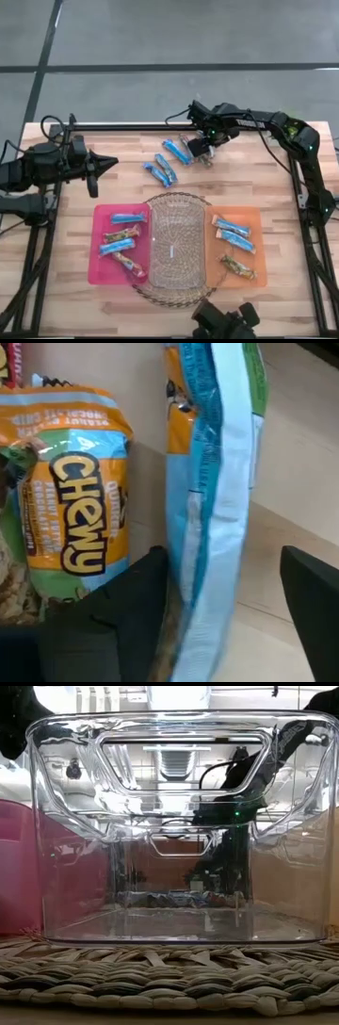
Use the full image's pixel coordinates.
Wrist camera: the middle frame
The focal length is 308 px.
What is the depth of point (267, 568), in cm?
11.5
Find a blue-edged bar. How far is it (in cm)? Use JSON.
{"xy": [209, 484], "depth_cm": 7.8}
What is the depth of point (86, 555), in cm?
8.8
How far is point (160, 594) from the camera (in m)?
0.091
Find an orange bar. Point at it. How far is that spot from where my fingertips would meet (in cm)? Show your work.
Where the fingertips would meet: pixel (231, 562), depth ≈ 10.9 cm
Orange bar: pixel (76, 498), depth ≈ 8.5 cm
Forward = object depth - fingertip depth = 8.5 - 10.9 = -2.4 cm
Right of the fingertips ≈ -4.5 cm
Down from the fingertips ≈ -2.2 cm
Straight-line distance = sqrt(forward^2 + right^2 + down^2) = sqrt((-2.4)^2 + (-4.5)^2 + (-2.2)^2) = 5.6 cm
